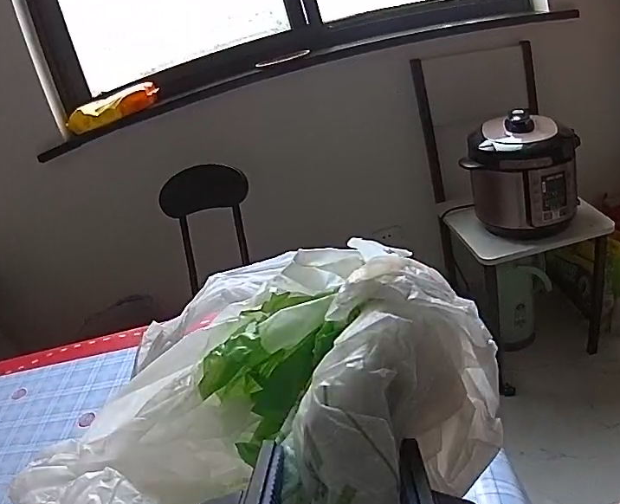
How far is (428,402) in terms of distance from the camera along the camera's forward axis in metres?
0.111

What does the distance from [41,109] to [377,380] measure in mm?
1497

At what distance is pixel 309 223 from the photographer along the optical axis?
5.143ft

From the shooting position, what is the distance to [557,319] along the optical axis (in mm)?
1580

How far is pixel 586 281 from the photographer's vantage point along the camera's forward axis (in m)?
1.419

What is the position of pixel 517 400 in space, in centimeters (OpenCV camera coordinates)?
(56.8, 39.7, 134.2)

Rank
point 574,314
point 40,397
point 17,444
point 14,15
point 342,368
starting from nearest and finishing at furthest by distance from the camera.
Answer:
point 342,368
point 17,444
point 40,397
point 14,15
point 574,314

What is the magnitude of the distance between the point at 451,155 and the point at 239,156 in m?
0.609

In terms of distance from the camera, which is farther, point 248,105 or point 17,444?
point 248,105

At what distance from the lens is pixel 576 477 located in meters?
1.070

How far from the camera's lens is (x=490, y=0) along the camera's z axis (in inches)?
57.65

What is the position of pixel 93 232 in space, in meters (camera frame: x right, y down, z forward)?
(-0.634, -0.069, 1.483)

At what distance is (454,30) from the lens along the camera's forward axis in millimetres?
1350

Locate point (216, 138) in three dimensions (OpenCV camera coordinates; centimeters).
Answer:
(-25.5, -31.3, 142.1)

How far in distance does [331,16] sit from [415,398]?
153.6cm

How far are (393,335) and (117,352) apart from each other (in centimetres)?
67.3

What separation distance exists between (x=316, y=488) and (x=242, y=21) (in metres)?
1.536

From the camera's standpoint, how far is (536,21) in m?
1.351

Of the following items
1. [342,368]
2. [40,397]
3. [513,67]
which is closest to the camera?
[342,368]

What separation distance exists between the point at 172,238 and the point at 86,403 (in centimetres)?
94.0

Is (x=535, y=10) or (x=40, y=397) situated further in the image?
(x=535, y=10)

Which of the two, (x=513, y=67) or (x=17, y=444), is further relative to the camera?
(x=513, y=67)

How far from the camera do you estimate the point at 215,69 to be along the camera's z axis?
4.743 feet
